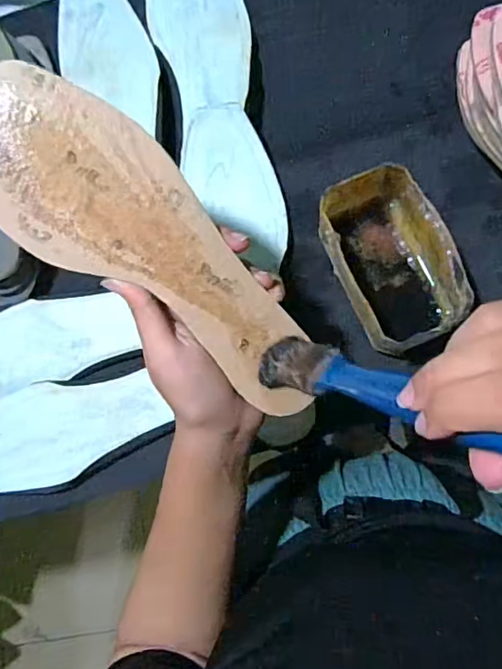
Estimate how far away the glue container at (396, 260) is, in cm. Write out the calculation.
Endpoints: (352, 175), (434, 339)
Actual size ≈ 13.8 cm
Size in pixels = √((434 − 352)² + (339 − 175)²) = 183 px
Focal length ≈ 530 px
Depth = focal length × actual size / size in pixels = 530 × 13.8 / 183 = 40.0 cm
